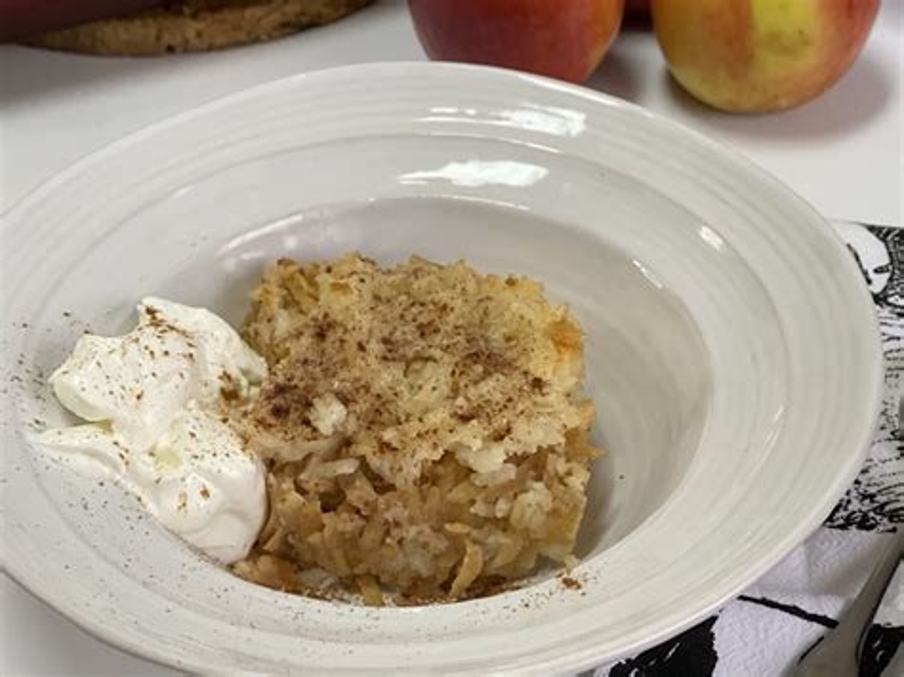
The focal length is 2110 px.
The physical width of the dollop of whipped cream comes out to 5.6 cm.
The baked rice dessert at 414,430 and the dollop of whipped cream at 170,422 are 6.6 cm apart.
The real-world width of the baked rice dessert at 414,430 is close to 10.6 cm.
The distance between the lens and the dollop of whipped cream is 57.1 cm.
